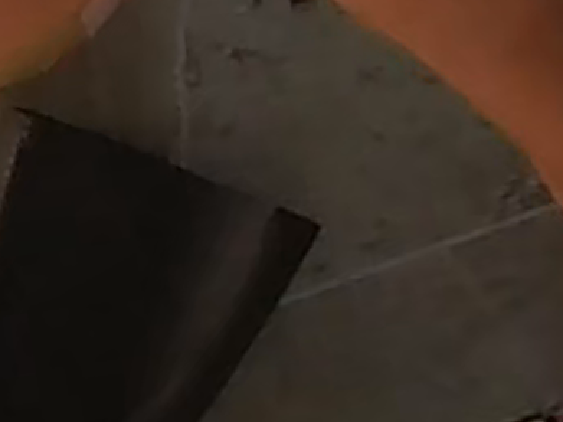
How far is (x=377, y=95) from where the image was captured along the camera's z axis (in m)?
0.37

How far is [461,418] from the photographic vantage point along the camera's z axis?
375 mm

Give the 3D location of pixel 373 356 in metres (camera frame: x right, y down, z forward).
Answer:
(0.030, 0.048, 0.372)

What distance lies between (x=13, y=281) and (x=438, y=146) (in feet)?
0.47

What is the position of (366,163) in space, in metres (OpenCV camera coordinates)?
(0.027, -0.015, 0.371)

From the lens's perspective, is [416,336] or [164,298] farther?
[416,336]

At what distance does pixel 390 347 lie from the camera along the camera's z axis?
372 millimetres

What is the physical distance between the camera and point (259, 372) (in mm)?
368

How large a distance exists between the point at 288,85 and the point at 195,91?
30 mm

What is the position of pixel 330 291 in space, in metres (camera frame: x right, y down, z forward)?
(0.016, 0.026, 0.369)

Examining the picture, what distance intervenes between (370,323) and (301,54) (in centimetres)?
9.0

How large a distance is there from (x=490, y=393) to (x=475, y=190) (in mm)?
66

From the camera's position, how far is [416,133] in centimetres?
37.4

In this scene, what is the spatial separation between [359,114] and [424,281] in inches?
2.28

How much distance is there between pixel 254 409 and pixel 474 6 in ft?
0.52

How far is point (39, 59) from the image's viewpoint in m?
0.35

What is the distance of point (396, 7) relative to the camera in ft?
0.89

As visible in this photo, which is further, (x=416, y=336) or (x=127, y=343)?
(x=416, y=336)

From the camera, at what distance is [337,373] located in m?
0.37

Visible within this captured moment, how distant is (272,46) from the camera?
14.47 inches
